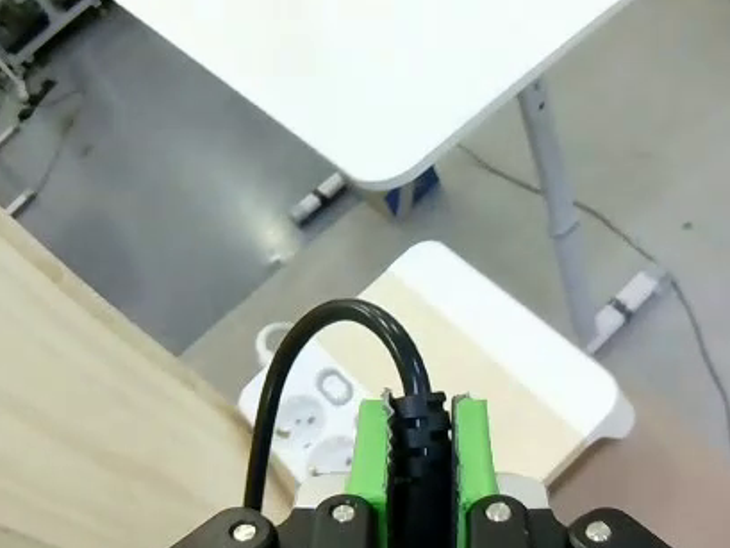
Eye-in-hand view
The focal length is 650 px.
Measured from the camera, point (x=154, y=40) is 138.6 in away.
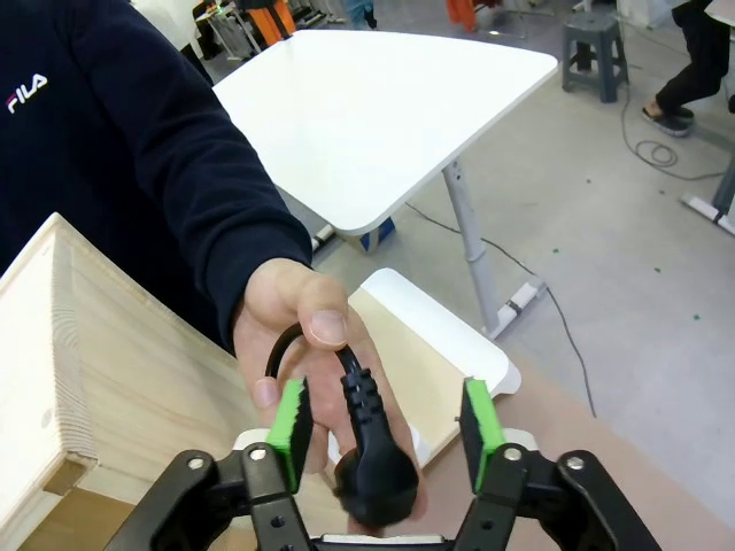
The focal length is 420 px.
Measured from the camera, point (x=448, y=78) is 33.7 in away.
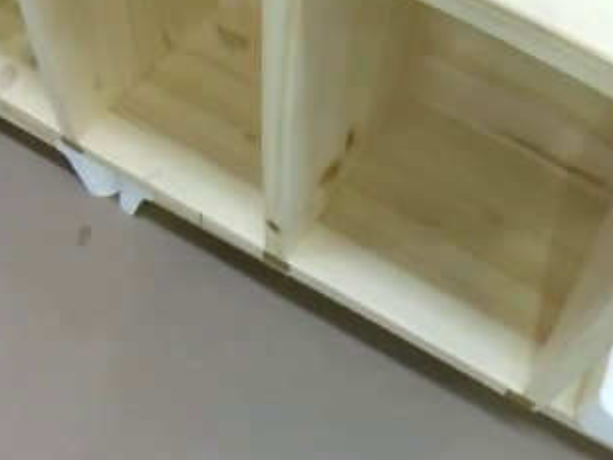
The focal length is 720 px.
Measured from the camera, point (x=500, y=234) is 19.9 in away.
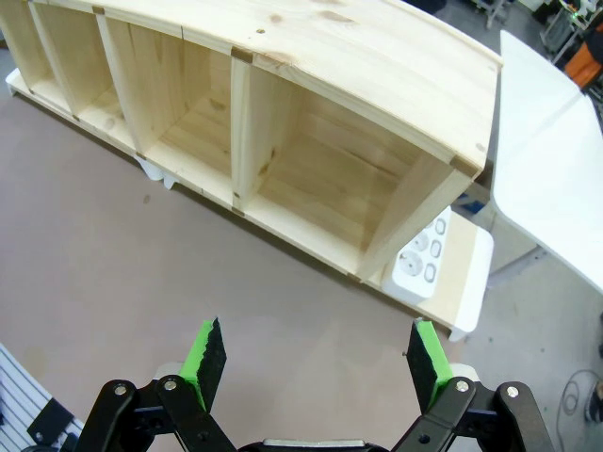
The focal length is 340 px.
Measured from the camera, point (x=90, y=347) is 16.5 in away.
